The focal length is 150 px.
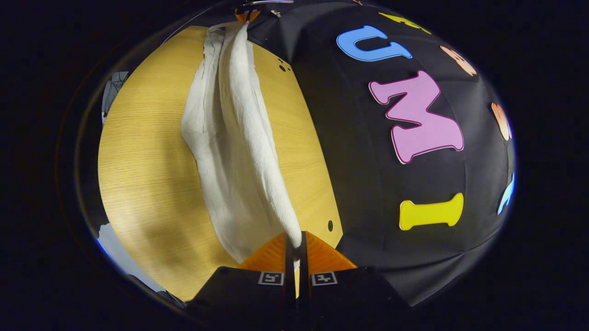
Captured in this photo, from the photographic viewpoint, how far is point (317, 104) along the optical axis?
660 mm

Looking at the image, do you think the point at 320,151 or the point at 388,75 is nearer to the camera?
the point at 388,75

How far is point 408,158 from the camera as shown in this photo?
1.434ft

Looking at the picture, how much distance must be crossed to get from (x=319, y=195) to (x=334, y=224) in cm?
22.0

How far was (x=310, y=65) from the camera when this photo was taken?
59.5 cm

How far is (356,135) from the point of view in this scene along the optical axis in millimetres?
574

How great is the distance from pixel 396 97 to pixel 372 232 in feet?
2.345

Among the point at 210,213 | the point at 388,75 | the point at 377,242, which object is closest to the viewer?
the point at 210,213

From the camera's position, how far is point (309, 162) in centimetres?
59.8

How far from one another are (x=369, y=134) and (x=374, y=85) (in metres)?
0.239

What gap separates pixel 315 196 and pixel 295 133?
0.291 m

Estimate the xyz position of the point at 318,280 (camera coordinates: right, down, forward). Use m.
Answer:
(0.011, 0.064, 0.054)

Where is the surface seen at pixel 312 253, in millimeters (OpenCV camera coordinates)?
(13, 69, 92)

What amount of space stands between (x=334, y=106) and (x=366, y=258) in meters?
0.954

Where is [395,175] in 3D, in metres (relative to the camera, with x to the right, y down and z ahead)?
(0.399, 0.029, 0.497)

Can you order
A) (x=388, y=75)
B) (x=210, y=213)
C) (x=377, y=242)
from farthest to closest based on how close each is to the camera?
(x=377, y=242)
(x=388, y=75)
(x=210, y=213)

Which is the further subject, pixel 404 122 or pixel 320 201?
pixel 320 201

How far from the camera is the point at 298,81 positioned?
2.234 feet

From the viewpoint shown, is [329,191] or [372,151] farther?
[329,191]

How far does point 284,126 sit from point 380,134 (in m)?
0.373

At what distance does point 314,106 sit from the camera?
26.57 inches

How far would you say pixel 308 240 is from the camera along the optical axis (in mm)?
113

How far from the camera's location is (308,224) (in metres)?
0.477
